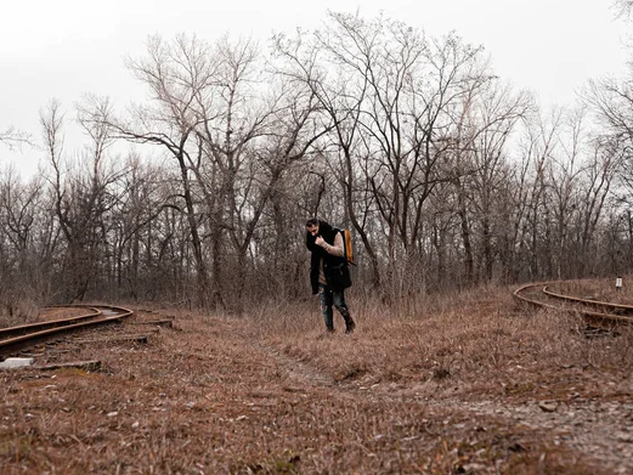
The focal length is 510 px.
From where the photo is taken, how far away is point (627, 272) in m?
25.2

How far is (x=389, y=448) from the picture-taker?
309cm

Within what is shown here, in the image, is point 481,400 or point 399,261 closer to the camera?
point 481,400

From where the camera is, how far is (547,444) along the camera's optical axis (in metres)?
2.65

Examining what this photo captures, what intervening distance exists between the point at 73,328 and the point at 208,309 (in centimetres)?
1300

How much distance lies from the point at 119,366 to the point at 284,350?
11.7 feet

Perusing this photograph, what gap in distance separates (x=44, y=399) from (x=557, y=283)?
23.2 m

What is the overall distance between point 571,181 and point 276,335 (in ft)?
118

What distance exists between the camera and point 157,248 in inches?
1564

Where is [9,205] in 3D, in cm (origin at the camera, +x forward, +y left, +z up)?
(4277, 2529, 260)

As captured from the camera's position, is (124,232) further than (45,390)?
Yes

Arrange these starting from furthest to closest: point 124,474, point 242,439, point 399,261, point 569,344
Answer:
point 399,261, point 569,344, point 242,439, point 124,474

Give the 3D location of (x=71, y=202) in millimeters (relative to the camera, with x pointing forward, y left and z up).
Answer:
(37969, 17959, 2583)

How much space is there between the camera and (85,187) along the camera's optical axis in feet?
123

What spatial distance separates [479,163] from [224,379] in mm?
28256

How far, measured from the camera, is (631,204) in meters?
22.5

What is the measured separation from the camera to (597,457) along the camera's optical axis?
2.45 metres

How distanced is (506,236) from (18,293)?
86.8ft

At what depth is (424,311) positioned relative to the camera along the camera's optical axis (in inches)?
415

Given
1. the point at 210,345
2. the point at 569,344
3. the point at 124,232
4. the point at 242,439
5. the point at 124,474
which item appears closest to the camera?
the point at 124,474

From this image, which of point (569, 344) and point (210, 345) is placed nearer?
point (569, 344)

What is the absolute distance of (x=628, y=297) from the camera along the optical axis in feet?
38.7

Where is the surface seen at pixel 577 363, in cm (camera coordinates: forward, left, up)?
(451, -230, -111)
